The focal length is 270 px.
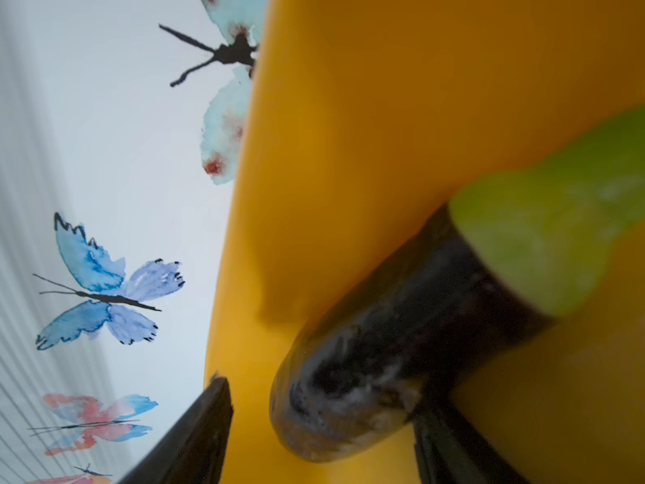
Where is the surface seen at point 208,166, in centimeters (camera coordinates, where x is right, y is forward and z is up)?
(-7.3, 17.1, 4.5)

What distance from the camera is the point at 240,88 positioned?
0.490ft

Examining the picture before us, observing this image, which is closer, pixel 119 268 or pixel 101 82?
pixel 101 82

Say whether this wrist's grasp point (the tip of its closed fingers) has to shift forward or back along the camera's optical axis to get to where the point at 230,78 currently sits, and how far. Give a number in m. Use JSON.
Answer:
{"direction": "forward", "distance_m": 0.049}

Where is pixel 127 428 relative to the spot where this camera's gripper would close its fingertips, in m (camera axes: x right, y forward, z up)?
(-0.254, 0.251, -0.177)

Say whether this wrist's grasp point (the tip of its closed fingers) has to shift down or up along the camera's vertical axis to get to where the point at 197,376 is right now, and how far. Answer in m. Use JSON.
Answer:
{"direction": "down", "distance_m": 0.097}

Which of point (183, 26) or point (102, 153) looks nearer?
point (183, 26)

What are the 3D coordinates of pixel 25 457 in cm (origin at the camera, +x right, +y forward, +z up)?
(-36.2, 31.9, -24.5)

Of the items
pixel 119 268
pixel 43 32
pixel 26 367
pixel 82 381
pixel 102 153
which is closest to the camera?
pixel 43 32

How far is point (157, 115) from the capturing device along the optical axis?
14.6cm

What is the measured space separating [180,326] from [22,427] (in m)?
0.221

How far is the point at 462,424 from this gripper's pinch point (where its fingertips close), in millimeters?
46

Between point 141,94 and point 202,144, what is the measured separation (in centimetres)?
3.6

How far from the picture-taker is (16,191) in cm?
15.0

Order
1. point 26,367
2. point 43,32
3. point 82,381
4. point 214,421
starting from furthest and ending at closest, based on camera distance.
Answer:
point 82,381
point 26,367
point 43,32
point 214,421

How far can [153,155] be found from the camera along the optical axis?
15.8 cm

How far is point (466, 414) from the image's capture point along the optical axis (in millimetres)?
81

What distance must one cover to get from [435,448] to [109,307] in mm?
257

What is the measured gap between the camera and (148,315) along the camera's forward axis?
0.239 meters

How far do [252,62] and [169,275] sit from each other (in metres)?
0.163

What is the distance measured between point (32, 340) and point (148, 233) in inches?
5.85

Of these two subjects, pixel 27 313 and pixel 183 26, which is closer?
pixel 183 26

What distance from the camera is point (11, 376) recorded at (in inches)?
9.32

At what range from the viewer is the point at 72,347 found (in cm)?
23.8

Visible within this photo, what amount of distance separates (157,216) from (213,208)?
37mm

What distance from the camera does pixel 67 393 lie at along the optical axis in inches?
10.79

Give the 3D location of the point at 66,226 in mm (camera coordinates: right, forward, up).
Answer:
(-168, 171, 9)
